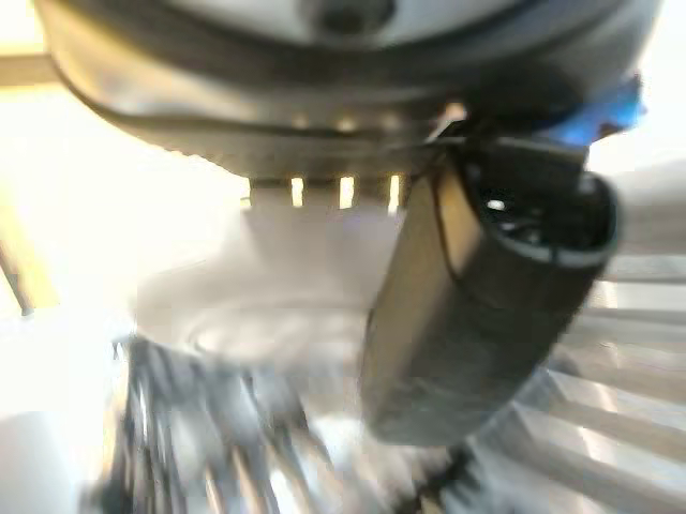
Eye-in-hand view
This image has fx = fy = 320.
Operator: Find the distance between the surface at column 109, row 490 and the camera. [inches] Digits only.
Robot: 4.7
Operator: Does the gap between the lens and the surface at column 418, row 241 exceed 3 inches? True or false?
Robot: False
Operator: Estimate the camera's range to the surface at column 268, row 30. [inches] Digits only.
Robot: 2.0
